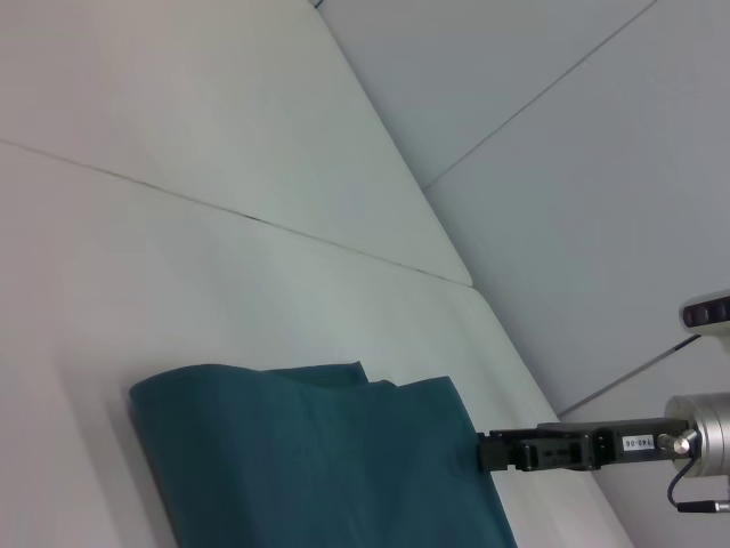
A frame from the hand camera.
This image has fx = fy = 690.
Of pixel (624, 145) and pixel (165, 467), the camera is closer to pixel (165, 467).
From where the picture was taken, pixel (230, 135) is about 24.9 inches away.
In this image, pixel (574, 112) is behind pixel (265, 340) by roughly 18.7 inches.
Relative to the camera, pixel (589, 270) sits at a depth of 36.3 inches.
Pixel (238, 274) lies at roughly 19.8 inches from the camera.
